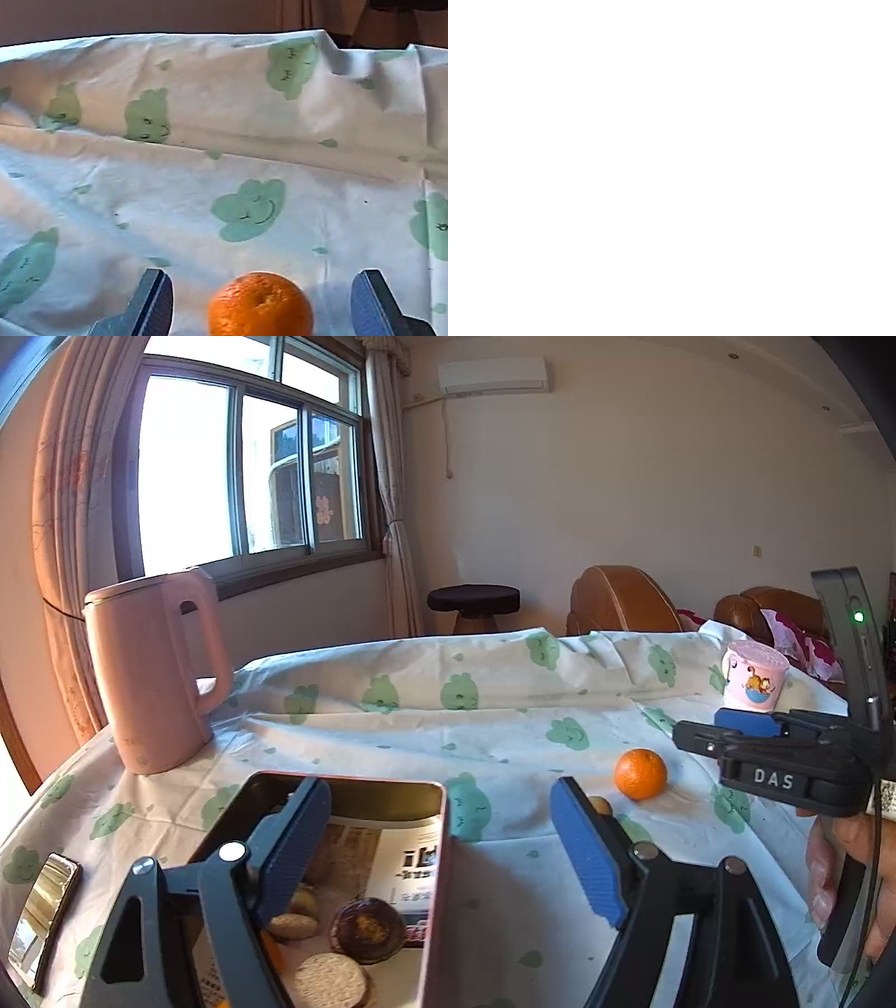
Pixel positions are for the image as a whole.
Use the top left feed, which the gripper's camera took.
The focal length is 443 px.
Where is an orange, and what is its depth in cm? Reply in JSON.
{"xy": [261, 321], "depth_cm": 17.0}
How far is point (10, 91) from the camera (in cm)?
39.3
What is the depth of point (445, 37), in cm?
219.8
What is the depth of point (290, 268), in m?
0.233
